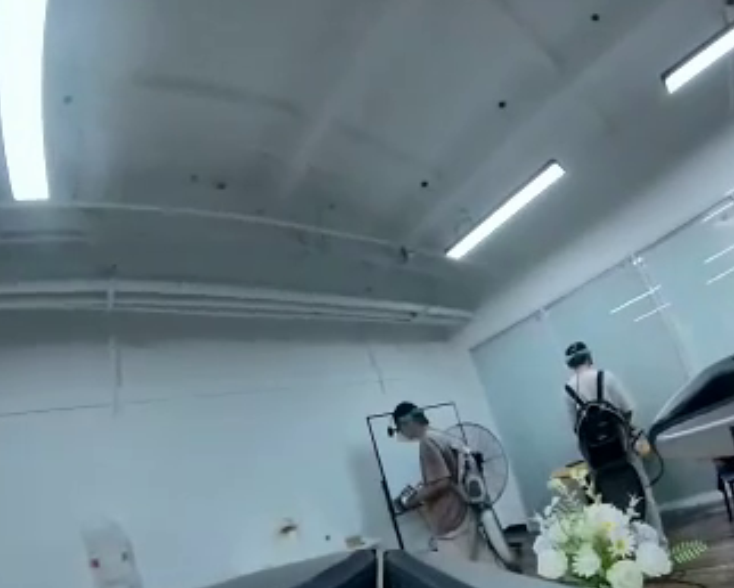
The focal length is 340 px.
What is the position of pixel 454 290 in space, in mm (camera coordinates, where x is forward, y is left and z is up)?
(4587, -1166, 66)

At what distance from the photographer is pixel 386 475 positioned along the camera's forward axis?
2595 millimetres

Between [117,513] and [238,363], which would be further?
[238,363]

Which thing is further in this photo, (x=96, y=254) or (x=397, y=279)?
(x=397, y=279)

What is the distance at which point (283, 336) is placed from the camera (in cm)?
319.9

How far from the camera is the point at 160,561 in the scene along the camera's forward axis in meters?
1.57

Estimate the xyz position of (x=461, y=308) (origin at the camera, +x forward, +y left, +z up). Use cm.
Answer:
(445.1, -123.2, -16.9)

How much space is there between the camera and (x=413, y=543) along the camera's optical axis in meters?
2.42

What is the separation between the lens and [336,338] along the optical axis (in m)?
3.54

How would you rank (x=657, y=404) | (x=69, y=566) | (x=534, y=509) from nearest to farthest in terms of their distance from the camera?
(x=69, y=566), (x=657, y=404), (x=534, y=509)

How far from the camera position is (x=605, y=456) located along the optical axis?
5.874ft

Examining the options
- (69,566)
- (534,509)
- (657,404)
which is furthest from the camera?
(534,509)

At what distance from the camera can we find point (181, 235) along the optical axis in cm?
294.1

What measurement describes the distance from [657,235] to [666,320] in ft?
2.58

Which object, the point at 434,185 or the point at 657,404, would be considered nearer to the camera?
the point at 657,404

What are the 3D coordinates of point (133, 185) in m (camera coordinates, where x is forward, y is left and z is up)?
(2.509, 1.828, 0.943)

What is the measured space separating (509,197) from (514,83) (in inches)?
40.25

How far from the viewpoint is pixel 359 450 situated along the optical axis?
9.466ft

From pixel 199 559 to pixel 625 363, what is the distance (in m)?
3.91

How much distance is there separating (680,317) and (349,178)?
3.21 meters

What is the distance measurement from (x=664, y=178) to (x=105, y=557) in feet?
17.15

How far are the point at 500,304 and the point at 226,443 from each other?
130.02 inches

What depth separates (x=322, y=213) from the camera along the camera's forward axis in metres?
3.53
